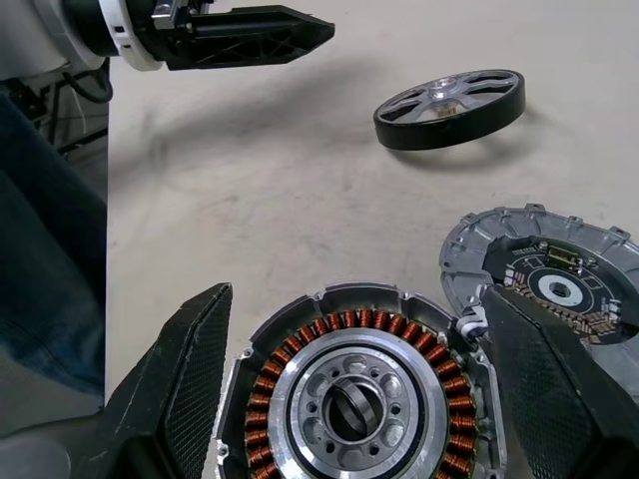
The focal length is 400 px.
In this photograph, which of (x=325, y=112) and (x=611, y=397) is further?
(x=325, y=112)

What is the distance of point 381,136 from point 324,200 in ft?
0.159

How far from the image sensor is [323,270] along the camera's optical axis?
186 millimetres

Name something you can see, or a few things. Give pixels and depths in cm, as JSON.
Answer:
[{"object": "motor housing", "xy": [359, 384], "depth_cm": 13.1}]

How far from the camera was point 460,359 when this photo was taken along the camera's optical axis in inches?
5.14

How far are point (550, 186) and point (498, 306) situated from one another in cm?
12.0

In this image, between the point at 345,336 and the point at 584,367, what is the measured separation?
81 mm

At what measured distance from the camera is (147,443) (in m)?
0.061

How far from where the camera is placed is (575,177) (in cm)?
18.6

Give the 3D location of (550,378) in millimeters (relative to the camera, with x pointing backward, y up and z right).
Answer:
(-71, -25, 43)

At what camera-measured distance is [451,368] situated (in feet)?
0.417

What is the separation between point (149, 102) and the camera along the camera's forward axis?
0.367m

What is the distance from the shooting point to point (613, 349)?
126mm

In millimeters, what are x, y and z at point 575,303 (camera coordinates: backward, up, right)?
(-139, -23, 92)

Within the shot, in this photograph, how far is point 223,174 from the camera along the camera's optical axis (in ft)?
0.851

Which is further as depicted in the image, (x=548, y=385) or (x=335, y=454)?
(x=335, y=454)

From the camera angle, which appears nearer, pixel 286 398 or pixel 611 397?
pixel 611 397

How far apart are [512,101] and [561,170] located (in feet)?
0.135
